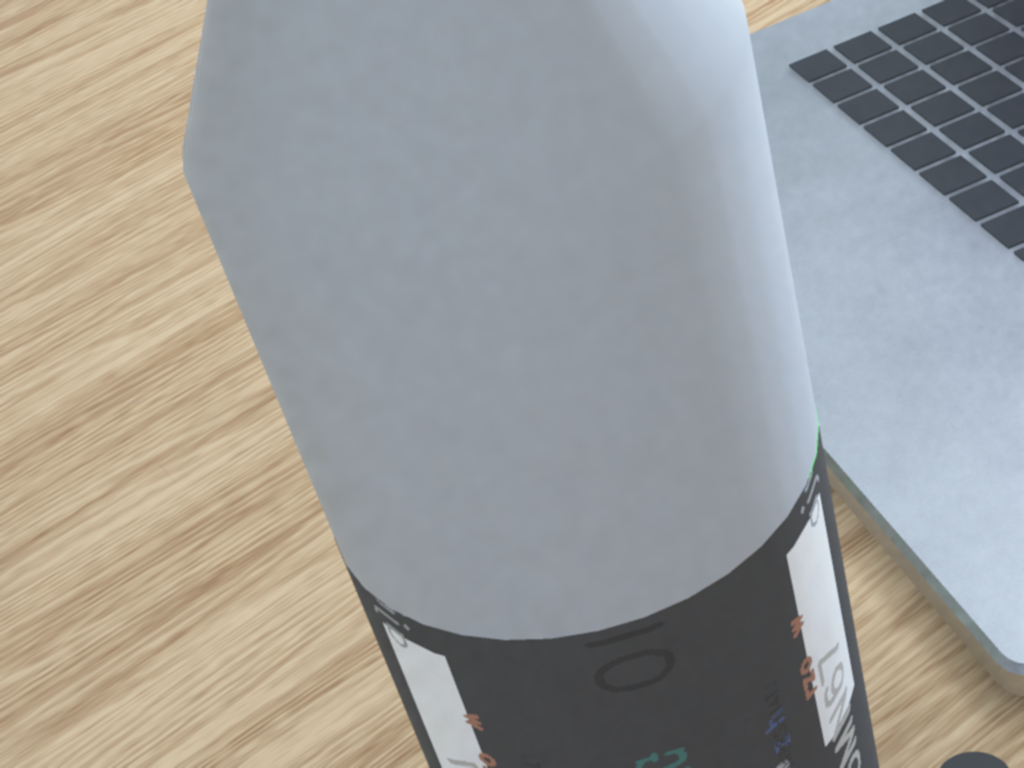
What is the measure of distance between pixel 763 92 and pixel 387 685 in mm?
287

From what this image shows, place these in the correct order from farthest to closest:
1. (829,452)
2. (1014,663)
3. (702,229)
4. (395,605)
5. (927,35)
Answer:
(927,35)
(829,452)
(1014,663)
(395,605)
(702,229)

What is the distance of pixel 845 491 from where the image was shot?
511mm

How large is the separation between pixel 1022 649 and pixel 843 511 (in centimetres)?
8.1

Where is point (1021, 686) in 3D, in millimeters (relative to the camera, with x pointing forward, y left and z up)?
(447, -125, -74)

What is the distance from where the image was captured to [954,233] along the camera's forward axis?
1.914 ft

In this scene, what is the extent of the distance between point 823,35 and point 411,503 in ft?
1.54

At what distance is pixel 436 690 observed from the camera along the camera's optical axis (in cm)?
31.2

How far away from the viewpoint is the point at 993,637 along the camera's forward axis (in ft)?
1.49

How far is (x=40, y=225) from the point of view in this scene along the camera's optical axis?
0.76 m

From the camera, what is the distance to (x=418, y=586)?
0.29 meters

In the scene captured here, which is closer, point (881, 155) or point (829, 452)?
point (829, 452)

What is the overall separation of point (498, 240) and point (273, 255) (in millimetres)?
34

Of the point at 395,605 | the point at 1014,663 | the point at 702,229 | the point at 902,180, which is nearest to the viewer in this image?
the point at 702,229

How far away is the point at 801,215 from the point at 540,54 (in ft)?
1.26

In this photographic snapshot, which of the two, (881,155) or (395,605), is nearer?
(395,605)

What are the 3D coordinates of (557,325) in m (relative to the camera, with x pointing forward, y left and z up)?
(0.252, -0.006, 0.008)

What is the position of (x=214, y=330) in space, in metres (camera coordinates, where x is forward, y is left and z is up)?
(0.664, 0.108, 0.020)

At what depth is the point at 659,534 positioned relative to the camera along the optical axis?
0.28 metres

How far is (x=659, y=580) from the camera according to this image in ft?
0.94

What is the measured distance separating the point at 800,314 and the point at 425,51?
349 mm

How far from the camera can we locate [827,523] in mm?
317
